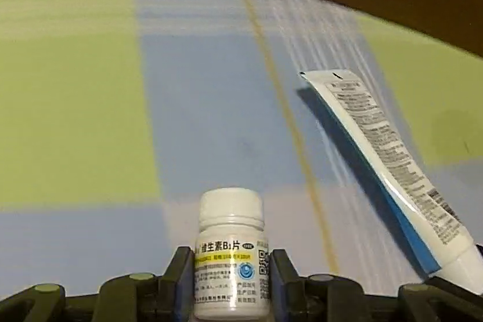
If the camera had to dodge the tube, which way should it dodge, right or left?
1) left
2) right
1
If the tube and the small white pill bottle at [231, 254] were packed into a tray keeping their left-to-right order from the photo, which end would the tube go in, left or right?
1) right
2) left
1
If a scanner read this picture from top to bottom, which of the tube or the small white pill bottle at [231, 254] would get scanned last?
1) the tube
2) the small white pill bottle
2
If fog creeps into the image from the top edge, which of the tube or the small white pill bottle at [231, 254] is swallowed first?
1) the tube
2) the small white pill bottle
1
